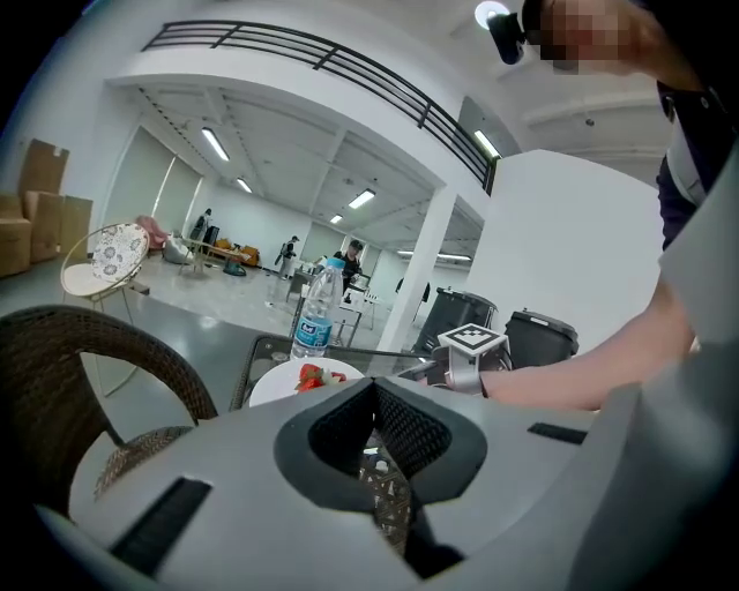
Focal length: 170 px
Q: Say the depth of point x=293, y=298. Answer in m.
A: Relative to the camera, point x=293, y=298 sits at a depth of 3.63 m.
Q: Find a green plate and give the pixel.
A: I can't spot any green plate.
